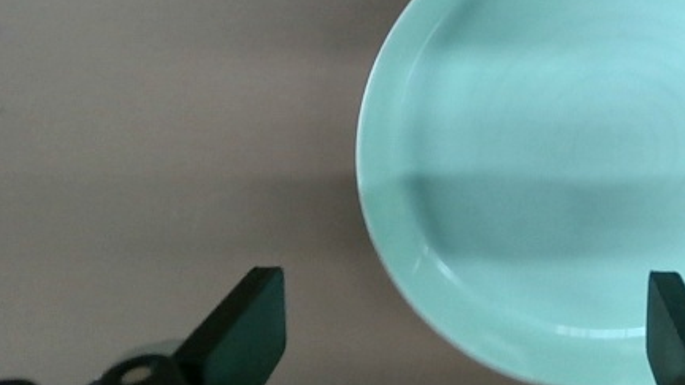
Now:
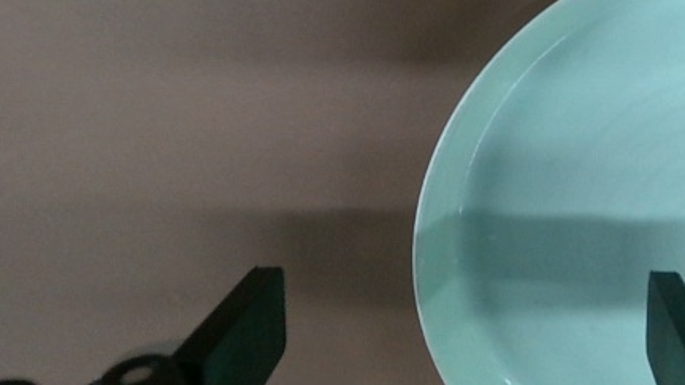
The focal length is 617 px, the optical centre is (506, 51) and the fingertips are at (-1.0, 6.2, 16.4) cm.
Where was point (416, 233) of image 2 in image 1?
[360, 190]
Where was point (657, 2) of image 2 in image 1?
out of view
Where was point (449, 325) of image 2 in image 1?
[405, 263]
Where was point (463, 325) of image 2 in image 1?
[418, 264]
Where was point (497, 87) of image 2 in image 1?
[405, 53]
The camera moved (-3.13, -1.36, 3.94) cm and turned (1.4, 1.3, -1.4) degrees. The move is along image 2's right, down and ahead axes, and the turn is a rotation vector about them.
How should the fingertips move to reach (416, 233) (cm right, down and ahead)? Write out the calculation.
Same point in image 1: (360, 190)
Lens distortion: small
With the camera's turn undone = (360, 190) rotated by (-1.4, -1.3, 1.4) degrees = (341, 203)
Parallax in x = 341 - 416 = -75 px
Pixels from centre = 341 - 506 = -165 px
Depth = (focal length * move right - pixels from centre * move ahead) / parallax = (617 * (-3.13) - (-165) * 3.94) / (-75) = (-1931.21 - (-650.1)) / (-75) = -1281.11 / (-75) = 17.1 cm
Right of the camera = (x - centre x) * depth / focal length = (416 - 506) * 17.1 / 617 = -2.5 cm
Down from the camera = (y - centre y) * depth / focal length = (233 - 51) * 17.1 / 617 = 5.0 cm
From the fingertips = (right, down, depth) - fingertips = (-2.5, 5.0, 17.1) - (-1.0, 6.2, 16.4) = (-1.5, -1.2, 0.7) cm
If I closed now, would that point be between the fingertips? maybe
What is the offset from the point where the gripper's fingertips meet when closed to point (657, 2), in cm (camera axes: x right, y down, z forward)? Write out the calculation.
Same point in image 1: out of view, so can't triangulate
Estimated depth ≈ 17.3 cm
Right of the camera = (x - centre x) * depth / focal length = (657 - 506) * 17.3 / 617 = 4.2 cm
Down from the camera = (y - centre y) * depth / focal length = (2 - 51) * 17.3 / 617 = -1.4 cm
From the fingertips = (right, down, depth) - fingertips = (4.2, -1.4, 17.3) - (-1.0, 6.2, 16.4) = (5.2, -7.6, 0.9) cm
If I closed now, would that point be between the fingertips? no
